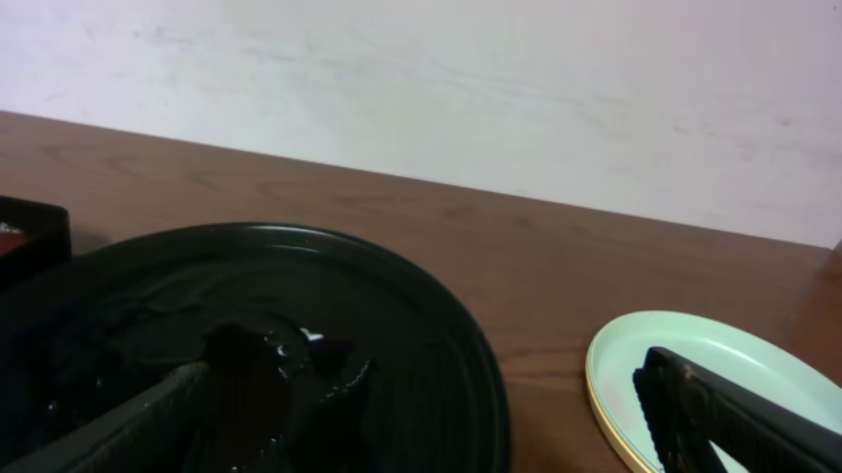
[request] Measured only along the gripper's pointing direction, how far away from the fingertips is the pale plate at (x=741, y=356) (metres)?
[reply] 0.205 metres
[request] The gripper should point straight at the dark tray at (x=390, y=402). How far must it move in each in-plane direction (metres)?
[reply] left: 0.019 metres; down: 0.150 metres
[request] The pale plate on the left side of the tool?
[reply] nope
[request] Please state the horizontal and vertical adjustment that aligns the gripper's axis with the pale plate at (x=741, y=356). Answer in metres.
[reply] right: 0.265 metres; down: 0.165 metres
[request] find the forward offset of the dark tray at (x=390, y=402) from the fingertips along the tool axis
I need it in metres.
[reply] 0.141 metres
